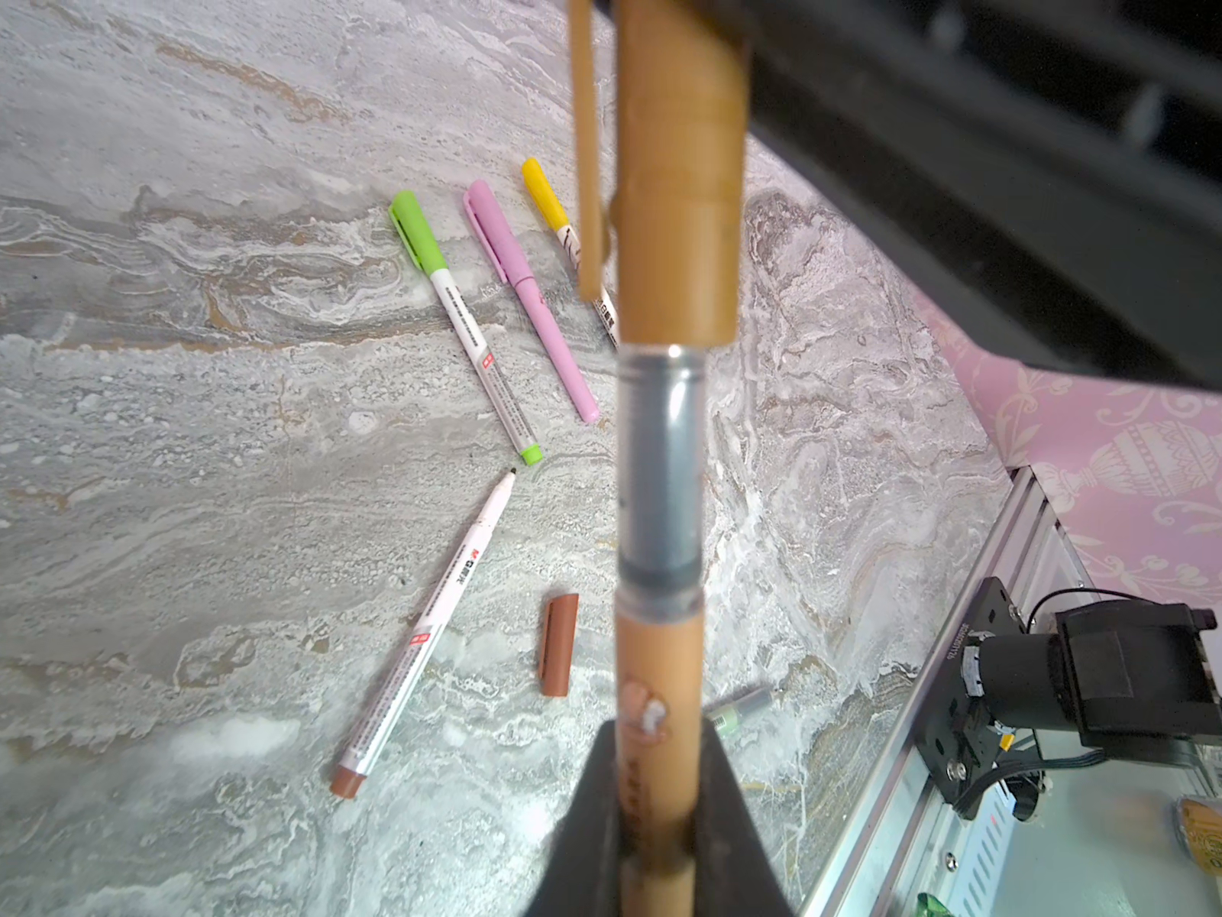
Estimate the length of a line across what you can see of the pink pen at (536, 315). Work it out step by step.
Actual span: about 13.7 cm
Endpoints: (470, 187), (592, 423)
Span in the image = sqrt((592 - 470)^2 + (423 - 187)^2) = 266 px
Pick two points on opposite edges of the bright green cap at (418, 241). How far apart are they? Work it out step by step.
Actual span: about 4.0 cm
Endpoints: (397, 195), (433, 272)
Span in the image = sqrt((433 - 397)^2 + (272 - 195)^2) = 85 px
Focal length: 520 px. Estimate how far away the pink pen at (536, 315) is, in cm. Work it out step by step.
Distance = focal length * actual span / span in the image = 520 * 13.7 / 266 = 26.8 cm
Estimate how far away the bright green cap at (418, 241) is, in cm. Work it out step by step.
Distance = focal length * actual span / span in the image = 520 * 4.0 / 85 = 24.5 cm
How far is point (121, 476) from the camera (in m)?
0.176
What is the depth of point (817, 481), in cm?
38.8
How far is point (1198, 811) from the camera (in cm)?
53.4
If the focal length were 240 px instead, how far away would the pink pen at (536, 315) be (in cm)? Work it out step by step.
Distance = focal length * actual span / span in the image = 240 * 13.7 / 266 = 12.4 cm
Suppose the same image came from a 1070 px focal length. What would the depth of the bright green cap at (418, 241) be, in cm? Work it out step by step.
Distance = focal length * actual span / span in the image = 1070 * 4.0 / 85 = 50.4 cm
